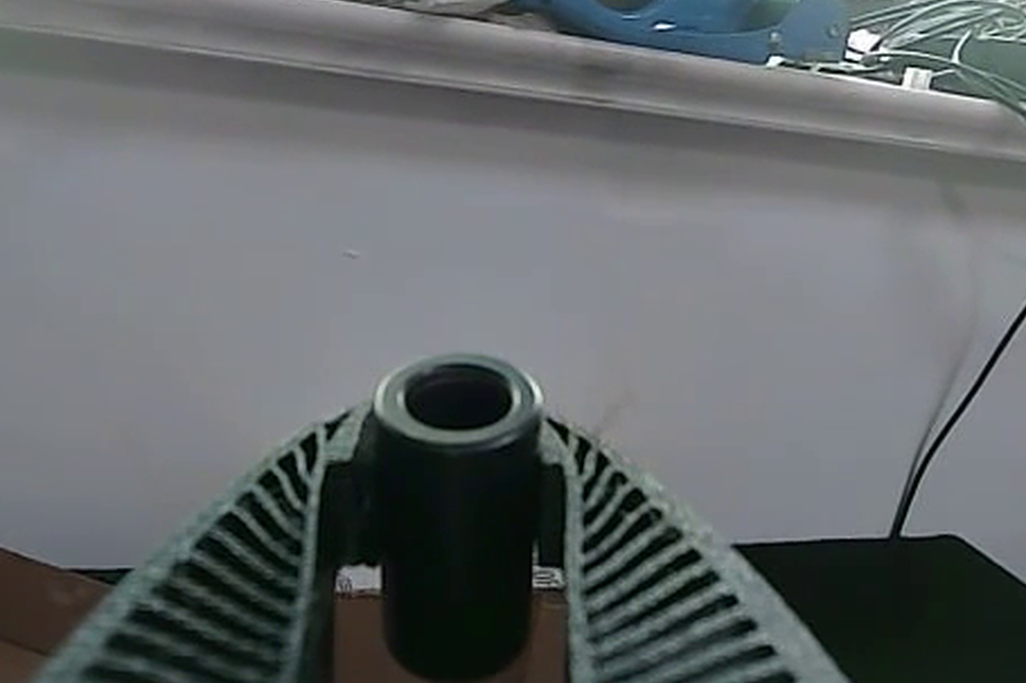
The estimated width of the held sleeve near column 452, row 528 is 21 mm.
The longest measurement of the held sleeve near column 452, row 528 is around 43 mm.
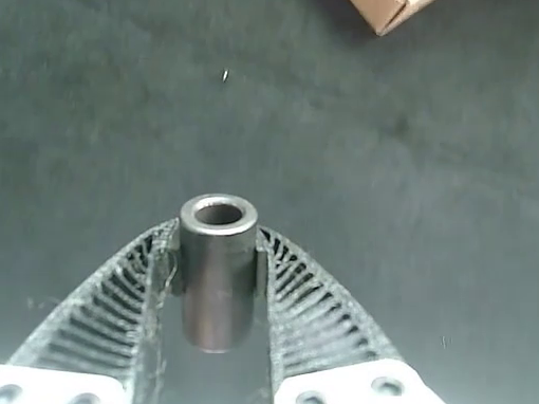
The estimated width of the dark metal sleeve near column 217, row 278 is 20 mm.
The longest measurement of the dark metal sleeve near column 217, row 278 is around 42 mm.
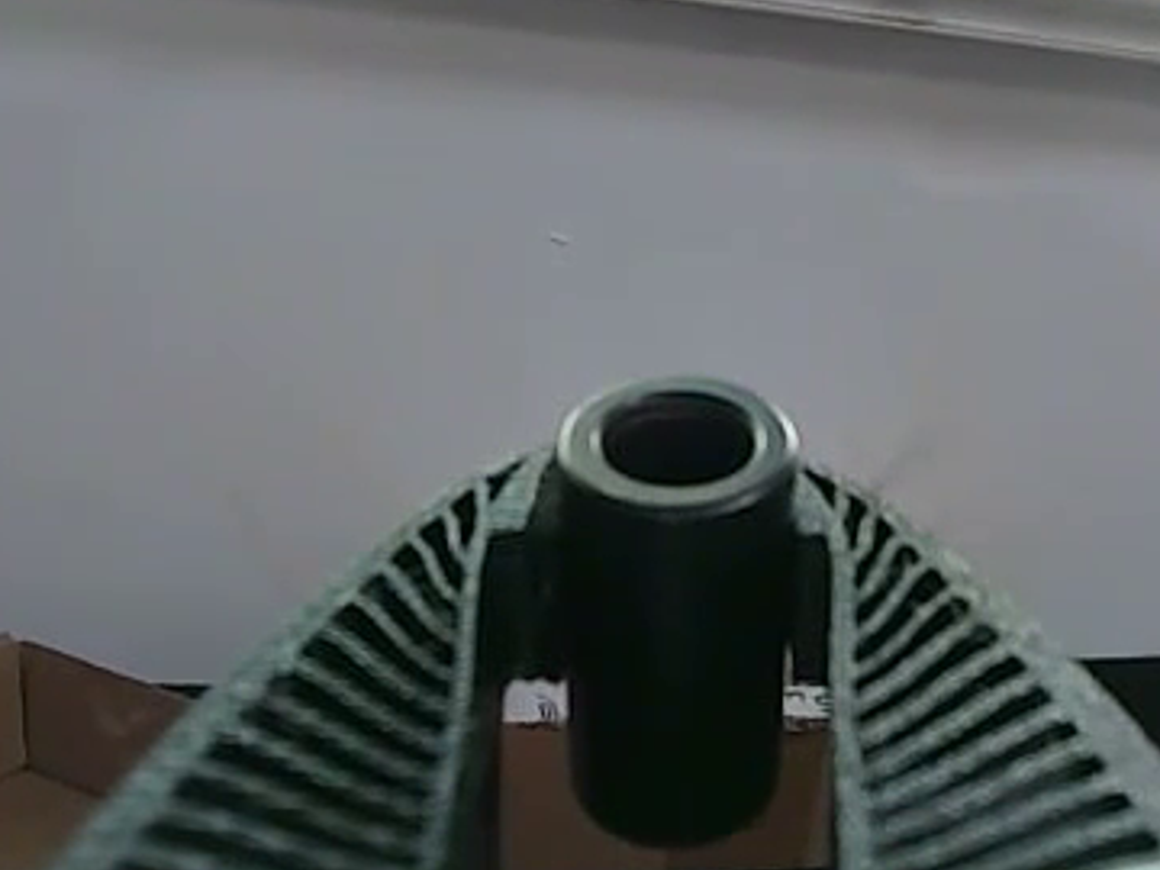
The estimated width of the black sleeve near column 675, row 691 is 21 mm.
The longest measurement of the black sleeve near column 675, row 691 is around 42 mm.
